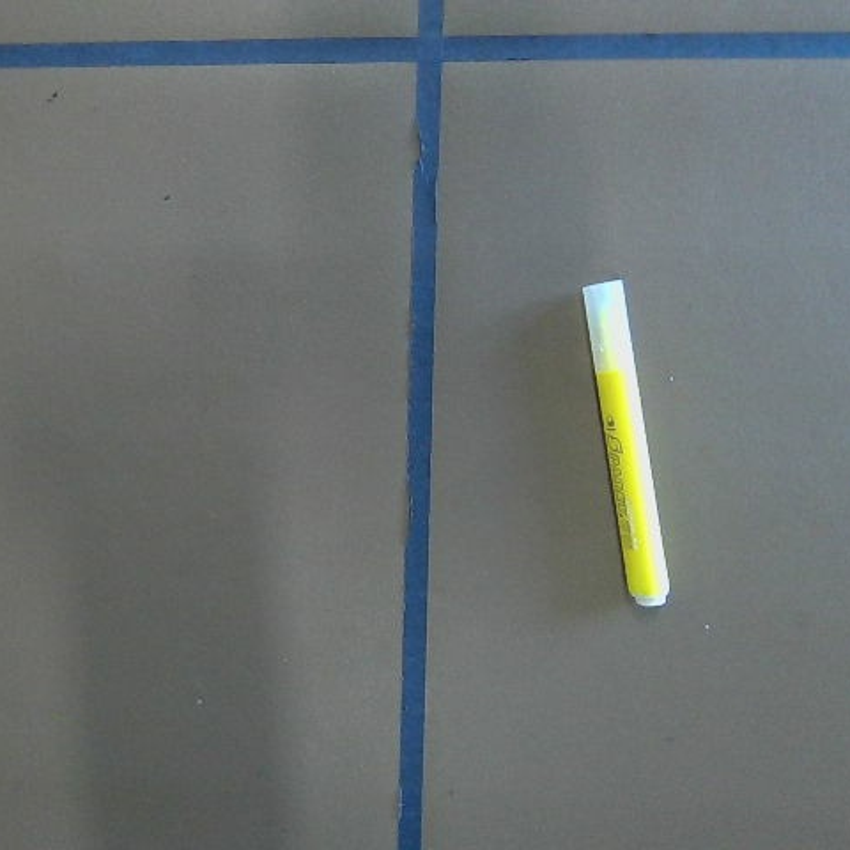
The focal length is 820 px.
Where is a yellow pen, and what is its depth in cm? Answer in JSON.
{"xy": [608, 317], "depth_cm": 33.1}
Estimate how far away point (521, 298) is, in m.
0.34
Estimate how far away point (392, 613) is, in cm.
35.1
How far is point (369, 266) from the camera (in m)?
0.34
